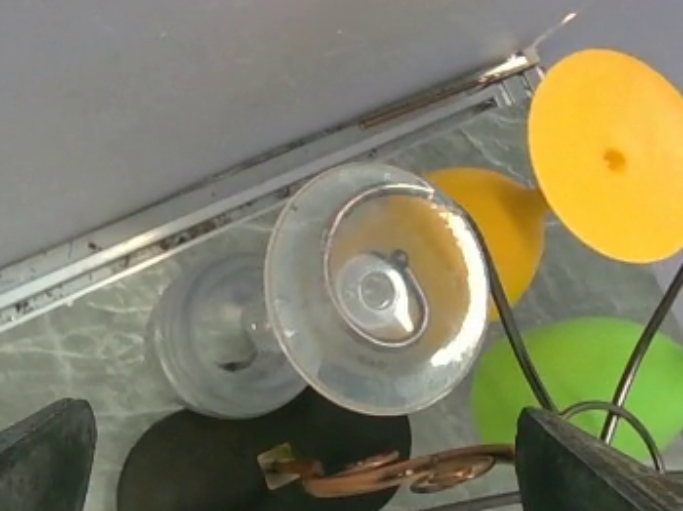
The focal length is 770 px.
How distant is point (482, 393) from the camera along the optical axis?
0.41m

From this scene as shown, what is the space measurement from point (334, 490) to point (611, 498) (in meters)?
0.29

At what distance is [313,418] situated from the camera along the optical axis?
0.53 metres

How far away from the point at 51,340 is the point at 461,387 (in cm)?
31.7

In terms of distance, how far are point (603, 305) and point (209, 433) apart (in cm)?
39.7

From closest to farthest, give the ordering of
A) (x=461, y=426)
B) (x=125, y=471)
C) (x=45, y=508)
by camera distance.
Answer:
1. (x=45, y=508)
2. (x=125, y=471)
3. (x=461, y=426)

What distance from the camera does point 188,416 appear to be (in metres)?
0.49

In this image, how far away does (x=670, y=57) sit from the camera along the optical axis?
0.66 m

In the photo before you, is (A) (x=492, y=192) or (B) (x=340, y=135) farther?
(B) (x=340, y=135)

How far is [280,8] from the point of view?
320mm

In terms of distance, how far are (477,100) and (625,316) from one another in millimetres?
242

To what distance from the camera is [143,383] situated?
1.653 feet

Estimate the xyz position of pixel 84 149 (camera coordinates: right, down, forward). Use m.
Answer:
(-0.123, -0.050, 0.366)

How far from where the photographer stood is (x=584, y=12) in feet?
2.31

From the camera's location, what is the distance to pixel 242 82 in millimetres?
391

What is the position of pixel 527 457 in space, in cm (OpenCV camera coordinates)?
(3.4, 3.7, 13.9)

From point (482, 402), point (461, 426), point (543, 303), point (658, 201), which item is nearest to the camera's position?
point (658, 201)

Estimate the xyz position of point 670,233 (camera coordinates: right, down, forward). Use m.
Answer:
(0.109, -0.007, 0.260)

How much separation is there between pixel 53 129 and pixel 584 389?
0.855 feet

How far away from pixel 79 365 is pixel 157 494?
0.322 feet

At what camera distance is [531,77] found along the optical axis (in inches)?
29.42

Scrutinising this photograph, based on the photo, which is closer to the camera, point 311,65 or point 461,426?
point 311,65

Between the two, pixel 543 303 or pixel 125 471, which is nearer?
pixel 125 471
